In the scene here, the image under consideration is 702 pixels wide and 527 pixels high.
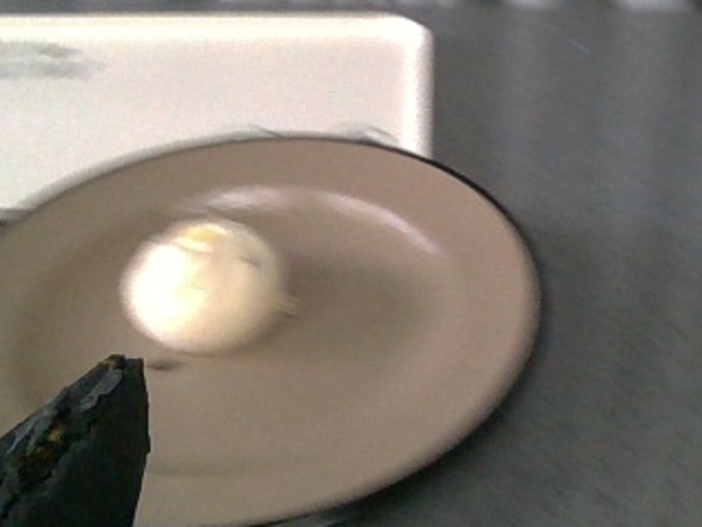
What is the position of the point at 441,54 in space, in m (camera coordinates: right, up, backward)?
(0.064, 0.148, -0.610)

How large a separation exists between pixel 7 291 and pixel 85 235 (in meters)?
0.043

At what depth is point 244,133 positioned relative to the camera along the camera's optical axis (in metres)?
0.528

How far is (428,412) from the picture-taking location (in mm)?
286

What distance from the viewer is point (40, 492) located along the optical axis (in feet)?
0.263

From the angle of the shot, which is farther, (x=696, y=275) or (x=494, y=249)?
(x=696, y=275)

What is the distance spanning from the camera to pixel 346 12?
0.686m

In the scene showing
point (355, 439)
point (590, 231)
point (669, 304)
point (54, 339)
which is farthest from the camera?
point (590, 231)

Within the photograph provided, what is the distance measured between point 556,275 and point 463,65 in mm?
241

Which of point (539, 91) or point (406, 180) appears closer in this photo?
point (406, 180)

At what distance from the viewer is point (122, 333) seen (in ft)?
1.149

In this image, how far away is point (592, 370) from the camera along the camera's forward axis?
0.353 m

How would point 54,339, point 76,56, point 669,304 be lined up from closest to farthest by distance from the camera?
point 54,339 → point 669,304 → point 76,56

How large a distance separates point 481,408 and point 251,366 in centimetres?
9.7

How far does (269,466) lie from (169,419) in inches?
1.71

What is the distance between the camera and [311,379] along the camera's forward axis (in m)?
0.328

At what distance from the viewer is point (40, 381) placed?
31.9cm

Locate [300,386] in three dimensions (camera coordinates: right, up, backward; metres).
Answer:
(-0.018, -0.044, -0.325)

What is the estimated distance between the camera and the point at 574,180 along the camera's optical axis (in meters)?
0.472

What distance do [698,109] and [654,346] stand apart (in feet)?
0.773

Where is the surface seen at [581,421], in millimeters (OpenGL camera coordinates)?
(87, -59, -331)

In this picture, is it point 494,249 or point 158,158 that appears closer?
point 494,249

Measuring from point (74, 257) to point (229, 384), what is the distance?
3.60 inches
